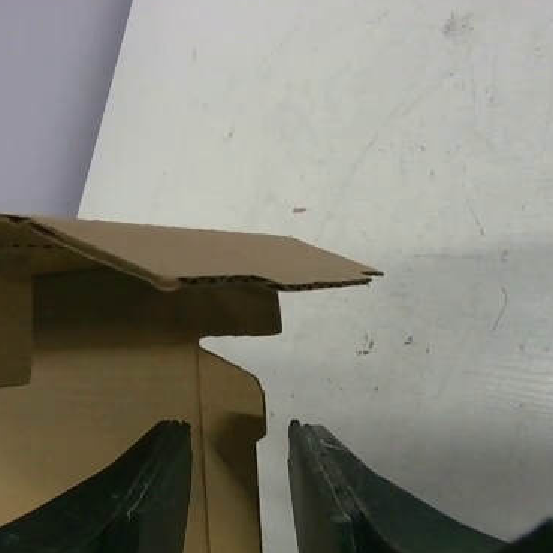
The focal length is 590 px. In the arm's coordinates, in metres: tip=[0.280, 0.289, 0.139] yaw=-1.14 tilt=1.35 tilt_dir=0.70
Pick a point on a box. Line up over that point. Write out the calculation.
Box: pixel (9, 326)
Where the gripper would land: (231, 414)
Error right in the picture ≈ 0.014 m, ignoring height (the point only appears left of the landing spot because of the viewpoint)
Error up in the picture ≈ 0.004 m
Picture right, in the arm's axes = (cos(yaw), sin(yaw)) = (cos(-1.14), sin(-1.14)) = (0.418, -0.909)
Picture up, in the arm's axes = (-sin(yaw), cos(yaw)) = (0.909, 0.418)
Move = error right · picture right + error up · picture up = 0.014 · (0.418, -0.909) + 0.004 · (0.909, 0.418) = (0.009, -0.011) m
New position = tip + move = (0.280, 0.289) + (0.009, -0.011) = (0.289, 0.278) m
Distance to move = √(0.009² + (-0.011)²) = 0.014 m
Lined up before moving (within 0.02 m)? 0.014 < 0.02, so yes
